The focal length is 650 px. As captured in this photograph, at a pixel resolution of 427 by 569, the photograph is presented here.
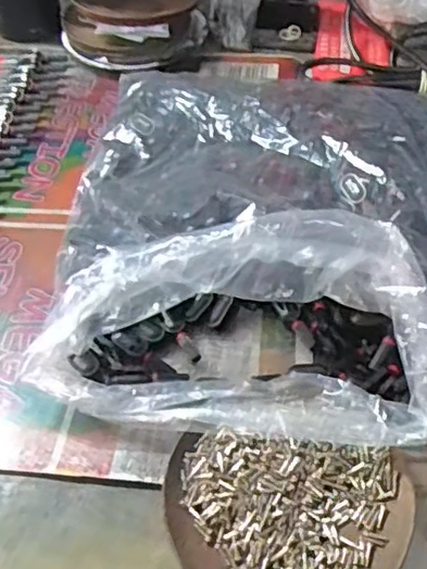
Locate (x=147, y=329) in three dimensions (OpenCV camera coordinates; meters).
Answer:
(-0.038, 0.026, 0.385)

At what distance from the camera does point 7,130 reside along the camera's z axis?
51.4cm

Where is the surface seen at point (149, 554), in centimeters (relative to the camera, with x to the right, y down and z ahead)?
(-2.9, 12.4, 30.8)

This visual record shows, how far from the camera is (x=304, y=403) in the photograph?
339mm

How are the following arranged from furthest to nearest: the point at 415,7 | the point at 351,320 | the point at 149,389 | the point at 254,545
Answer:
the point at 415,7
the point at 351,320
the point at 149,389
the point at 254,545

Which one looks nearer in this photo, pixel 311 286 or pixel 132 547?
pixel 132 547

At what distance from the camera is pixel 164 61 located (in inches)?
23.10

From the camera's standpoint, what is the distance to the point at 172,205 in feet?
1.40

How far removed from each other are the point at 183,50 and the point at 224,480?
418mm

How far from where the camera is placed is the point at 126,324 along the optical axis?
38.1 cm

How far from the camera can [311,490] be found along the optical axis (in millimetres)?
311

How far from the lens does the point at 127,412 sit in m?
0.34

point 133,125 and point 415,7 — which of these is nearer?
point 133,125

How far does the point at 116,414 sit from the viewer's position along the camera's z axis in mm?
340

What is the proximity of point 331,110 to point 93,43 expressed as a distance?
0.25 m

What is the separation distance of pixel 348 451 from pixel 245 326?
106 mm

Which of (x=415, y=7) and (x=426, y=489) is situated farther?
(x=415, y=7)

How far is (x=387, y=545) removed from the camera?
293 millimetres

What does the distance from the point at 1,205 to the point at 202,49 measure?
0.827 feet

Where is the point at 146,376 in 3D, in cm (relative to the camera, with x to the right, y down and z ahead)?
(-3.6, 5.0, 36.0)

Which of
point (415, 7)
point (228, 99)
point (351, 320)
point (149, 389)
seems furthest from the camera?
point (415, 7)

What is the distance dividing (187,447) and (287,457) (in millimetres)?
50

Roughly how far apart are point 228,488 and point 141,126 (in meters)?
0.28
